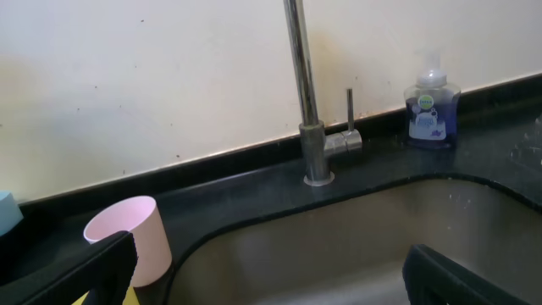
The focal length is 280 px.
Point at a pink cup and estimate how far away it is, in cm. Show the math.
Location: (132, 215)
Edges: (108, 208), (167, 268)
Size in the image = √((167 − 108)² + (268 − 208)²) = 84 px
Real size ≈ 10.2 cm
Depth = focal length × real size / size in the image = 280 × 10.2 / 84 = 34.0 cm
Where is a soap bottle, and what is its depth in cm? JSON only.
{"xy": [432, 97], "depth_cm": 44.2}
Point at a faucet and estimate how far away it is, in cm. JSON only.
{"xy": [320, 146], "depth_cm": 42.1}
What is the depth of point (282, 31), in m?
0.450
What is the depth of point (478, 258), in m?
0.377
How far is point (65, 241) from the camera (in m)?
0.443
